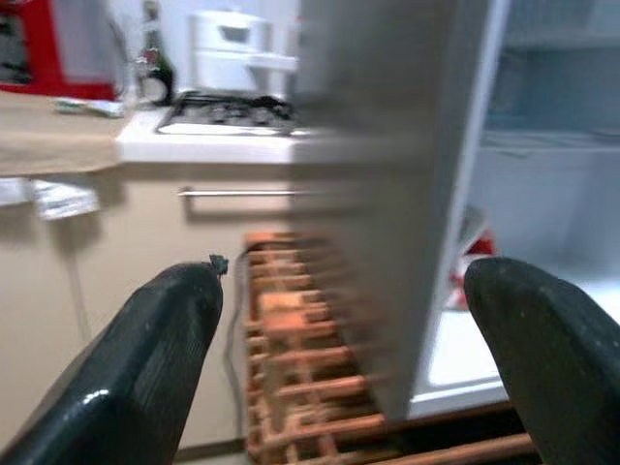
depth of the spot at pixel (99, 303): 0.70 m
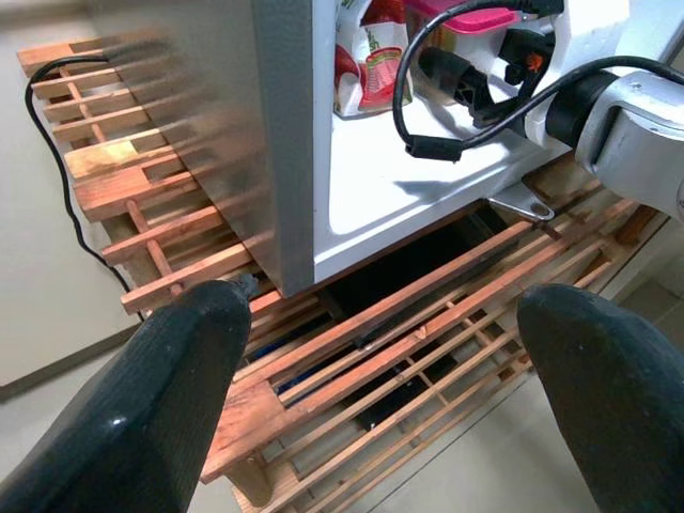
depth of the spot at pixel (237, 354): 0.10 m
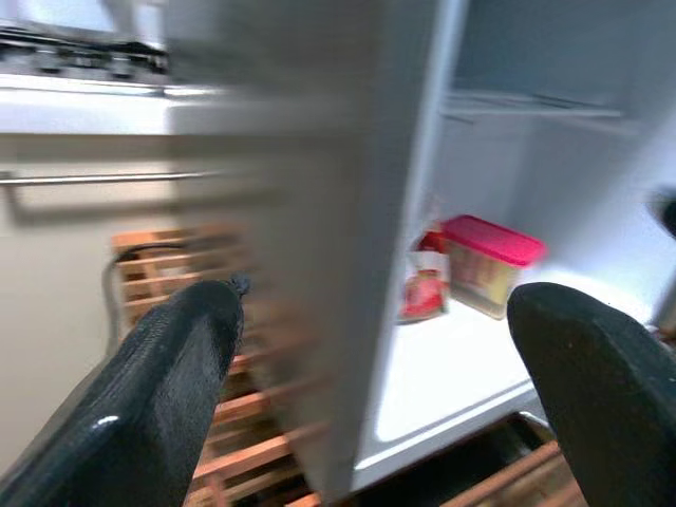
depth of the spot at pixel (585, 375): 0.07 m
